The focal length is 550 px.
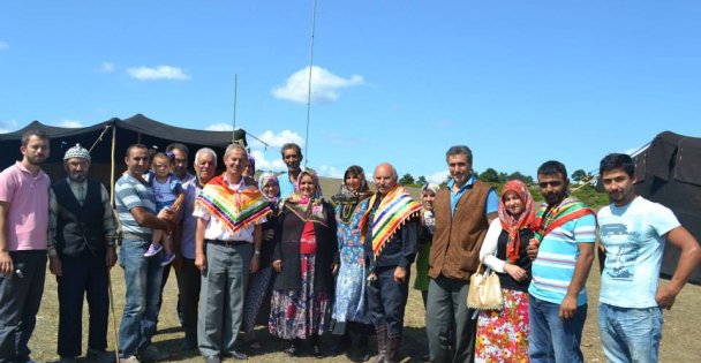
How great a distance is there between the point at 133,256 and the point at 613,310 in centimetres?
330

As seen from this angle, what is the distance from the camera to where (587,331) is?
19.6ft

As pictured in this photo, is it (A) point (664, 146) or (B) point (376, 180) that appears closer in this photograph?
(B) point (376, 180)

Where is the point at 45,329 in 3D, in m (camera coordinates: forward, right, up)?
(5.17, -2.87, -1.39)

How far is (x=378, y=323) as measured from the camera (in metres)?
4.42

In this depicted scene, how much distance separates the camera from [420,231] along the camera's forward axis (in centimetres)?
451

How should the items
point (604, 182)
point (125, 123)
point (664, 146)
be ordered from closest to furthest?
point (604, 182) < point (664, 146) < point (125, 123)

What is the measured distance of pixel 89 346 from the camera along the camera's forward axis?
4.34 metres

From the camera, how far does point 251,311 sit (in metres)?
4.79

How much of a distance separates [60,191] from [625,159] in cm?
375

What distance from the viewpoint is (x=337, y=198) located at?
489 cm

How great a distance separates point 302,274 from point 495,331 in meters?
1.75

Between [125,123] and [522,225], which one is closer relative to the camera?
[522,225]

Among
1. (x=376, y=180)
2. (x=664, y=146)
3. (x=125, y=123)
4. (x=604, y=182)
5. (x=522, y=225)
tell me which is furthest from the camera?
(x=125, y=123)

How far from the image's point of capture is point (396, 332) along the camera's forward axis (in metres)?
4.36

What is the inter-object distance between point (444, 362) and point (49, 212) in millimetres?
3088

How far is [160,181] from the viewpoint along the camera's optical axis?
4.61 m

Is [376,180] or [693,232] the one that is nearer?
[376,180]

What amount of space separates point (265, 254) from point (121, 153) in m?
11.2

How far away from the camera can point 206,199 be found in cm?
434

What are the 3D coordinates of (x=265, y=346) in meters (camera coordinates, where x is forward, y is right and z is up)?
(5.00, -0.77, -1.50)

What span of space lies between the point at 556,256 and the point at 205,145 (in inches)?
456

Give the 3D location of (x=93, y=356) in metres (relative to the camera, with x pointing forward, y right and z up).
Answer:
(4.34, -2.02, -1.38)
